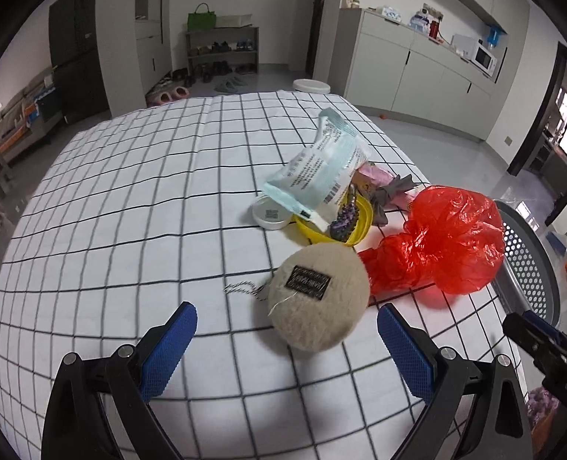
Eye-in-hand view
Operator: If I'm looking through this camera, how far away is the spot at pixel (262,150)? (Unit: inches) Roughly is fine. Spell it out.
Robot: Eleven inches.
Operator: Tell me how far it is between the spot at pixel (326,412) and the spot at pixel (145,119). (Unit: inches) Roughly is fine. Spell it out.
Robot: Twenty inches.
Operator: How far does the camera sit from the spot at pixel (339,408)? (Unit: inches) Roughly is fine. Spell it out.
Robot: Five inches.
Operator: What depth would a depth sensor at the camera report for the spot at pixel (145,119)? (Unit: inches) Roughly is fine. Spell it out.
Robot: Fourteen inches.
Operator: what depth is the spot at pixel (326,412) at
(Unit: inches) Roughly is fine. Spell it out.
Robot: Four inches.
Operator: The spot at pixel (436,112) or the spot at pixel (422,70): which one is nearer the camera?
Robot: The spot at pixel (422,70).
